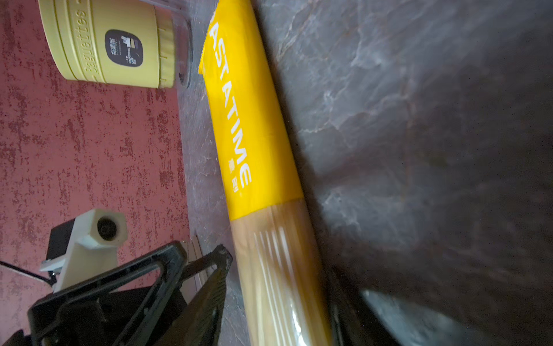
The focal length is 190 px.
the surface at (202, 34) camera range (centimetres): 25.2
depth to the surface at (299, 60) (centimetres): 10.6
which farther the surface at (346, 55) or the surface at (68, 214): surface at (68, 214)
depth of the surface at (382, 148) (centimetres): 7.3
